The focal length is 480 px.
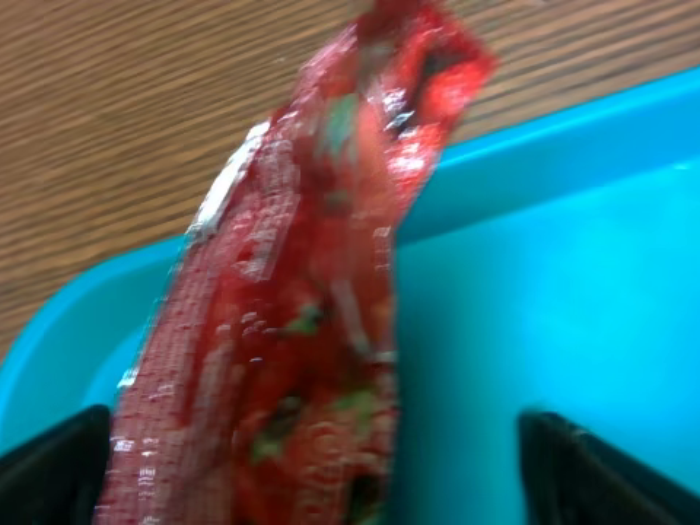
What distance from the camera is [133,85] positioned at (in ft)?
0.455

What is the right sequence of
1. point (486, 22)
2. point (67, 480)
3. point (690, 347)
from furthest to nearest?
point (486, 22), point (690, 347), point (67, 480)

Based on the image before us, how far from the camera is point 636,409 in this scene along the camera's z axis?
0.338 ft

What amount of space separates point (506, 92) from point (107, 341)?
4.79 inches

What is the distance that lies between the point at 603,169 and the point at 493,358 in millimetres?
49

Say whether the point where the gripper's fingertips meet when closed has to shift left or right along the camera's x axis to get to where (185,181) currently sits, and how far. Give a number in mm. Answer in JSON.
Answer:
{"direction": "left", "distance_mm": 40}

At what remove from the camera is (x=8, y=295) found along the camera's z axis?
0.441 feet

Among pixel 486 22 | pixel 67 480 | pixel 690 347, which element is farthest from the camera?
pixel 486 22

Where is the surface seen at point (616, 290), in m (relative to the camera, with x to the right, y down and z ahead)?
(0.059, 0.006, 0.107)

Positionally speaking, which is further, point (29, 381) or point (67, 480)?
point (29, 381)

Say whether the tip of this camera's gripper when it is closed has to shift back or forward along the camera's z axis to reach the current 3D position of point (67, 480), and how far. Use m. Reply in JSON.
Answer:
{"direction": "back", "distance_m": 0.021}

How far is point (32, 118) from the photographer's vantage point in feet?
0.469

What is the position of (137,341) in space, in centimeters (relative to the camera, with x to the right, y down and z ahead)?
(-5.6, 2.1, 12.2)

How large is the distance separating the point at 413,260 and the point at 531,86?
0.053 meters

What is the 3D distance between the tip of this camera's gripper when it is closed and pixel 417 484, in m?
0.029

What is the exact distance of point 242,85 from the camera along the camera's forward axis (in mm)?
133

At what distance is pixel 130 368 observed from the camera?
12.1 centimetres

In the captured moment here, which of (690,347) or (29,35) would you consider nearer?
(690,347)

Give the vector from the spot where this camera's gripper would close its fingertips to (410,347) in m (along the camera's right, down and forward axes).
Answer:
(0.020, -0.014, 0.017)

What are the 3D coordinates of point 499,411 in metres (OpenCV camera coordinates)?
(0.033, 0.033, 0.107)

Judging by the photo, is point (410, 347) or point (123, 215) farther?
point (123, 215)

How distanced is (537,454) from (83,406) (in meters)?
0.112

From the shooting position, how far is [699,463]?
0.100 metres

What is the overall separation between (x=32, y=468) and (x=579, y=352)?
105 millimetres

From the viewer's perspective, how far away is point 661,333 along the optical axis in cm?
10.5

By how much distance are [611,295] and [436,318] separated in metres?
0.038

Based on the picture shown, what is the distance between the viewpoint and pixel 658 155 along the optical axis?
0.107 meters
